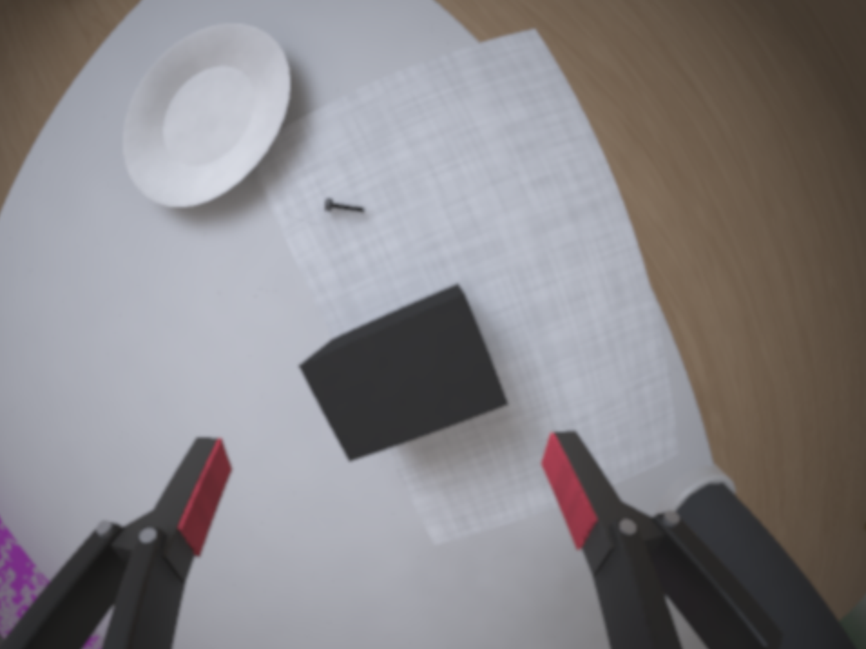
end effector centering move for the bolt - 0.03 metres left, then 0.05 metres up
TCP lateral offset to the box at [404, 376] - 0.01 metres right
the bolt along-axis distance ahead of gripper - 0.18 metres
end effector lateral offset to the point at [553, 300] - 0.12 metres right
